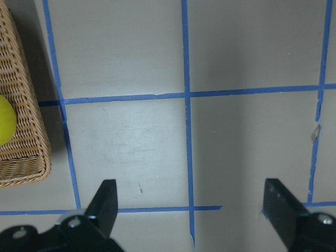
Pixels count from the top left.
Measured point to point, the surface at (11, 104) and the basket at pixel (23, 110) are 2.4 cm apart.
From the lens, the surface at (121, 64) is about 44.1 cm away.
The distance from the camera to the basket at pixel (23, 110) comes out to 45.2 cm.
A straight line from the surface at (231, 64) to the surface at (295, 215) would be 36.0 cm long.
